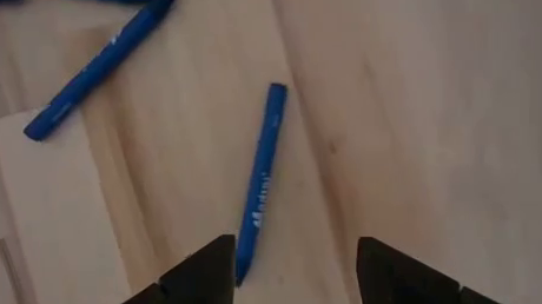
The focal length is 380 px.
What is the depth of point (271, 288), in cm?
17.1
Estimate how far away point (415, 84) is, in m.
0.166
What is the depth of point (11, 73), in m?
0.165
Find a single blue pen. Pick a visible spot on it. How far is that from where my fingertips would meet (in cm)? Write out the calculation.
Where the fingertips would meet: pixel (304, 257), depth ≈ 11.0 cm
Single blue pen: pixel (257, 184), depth ≈ 16.3 cm
Forward = object depth - fingertip depth = 16.3 - 11.0 = 5.3 cm
Right of the fingertips ≈ -1.5 cm
Down from the fingertips ≈ -2.2 cm
Straight-line distance = √(forward² + right² + down²) = √(5.3² + (-1.5)² + (-2.2)²) = 5.9 cm
